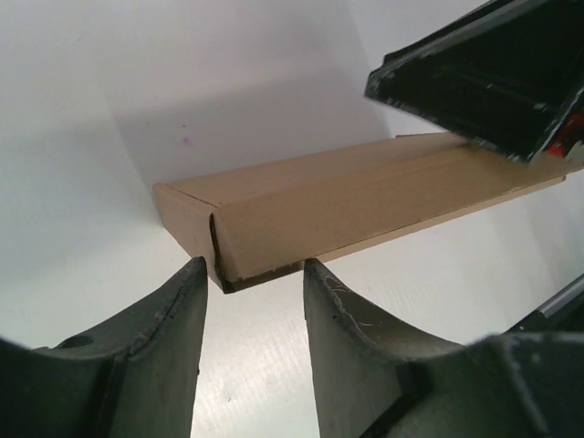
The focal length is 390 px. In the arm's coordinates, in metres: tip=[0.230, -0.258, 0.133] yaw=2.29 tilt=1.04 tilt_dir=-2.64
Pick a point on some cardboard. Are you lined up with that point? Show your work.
Cardboard: at (265, 216)
Going straight down, the gripper lands at: (254, 267)
Error right in the image ≈ 0.002 m
Error up in the image ≈ 0.019 m
Image right, in the arm's axes = (cos(yaw), sin(yaw)) = (cos(2.29), sin(2.29)) = (-0.659, 0.752)
Image up, in the arm's axes = (-sin(yaw), cos(yaw)) = (-0.752, -0.659)
Move = error right × image right + error up × image up = 0.002 × (-0.659, 0.752) + 0.019 × (-0.752, -0.659) = (-0.016, -0.011) m
New position = tip + move = (0.230, -0.258) + (-0.016, -0.011) = (0.214, -0.269) m
Distance to move = √((-0.016)² + (-0.011)²) = 0.019 m
Lined up (within 0.02 m)? 0.019 < 0.02, so yes
